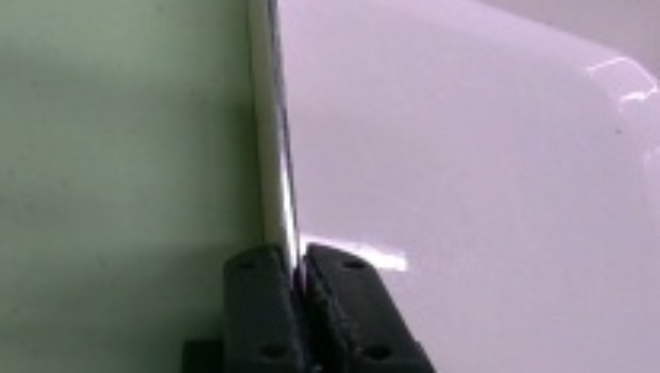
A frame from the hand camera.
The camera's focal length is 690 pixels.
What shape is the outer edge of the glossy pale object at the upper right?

It is a smooth, rounded curve.

Compare the depth of the spot at 39,4 and the spot at 473,160. Which is farther?

The spot at 473,160 is further.

camera to the spot at 27,282 distance pls

3.8 inches, roughly.

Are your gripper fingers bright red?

No, they're black.

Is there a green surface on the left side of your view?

Yes, there is.

Distance of the spot at 543,247 from the lens?

Around 6.6 inches.

Estimate how far from the lens the spot at 447,36 is.

I'd estimate 7.0 inches.

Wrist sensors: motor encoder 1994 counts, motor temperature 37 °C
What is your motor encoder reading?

1994 counts

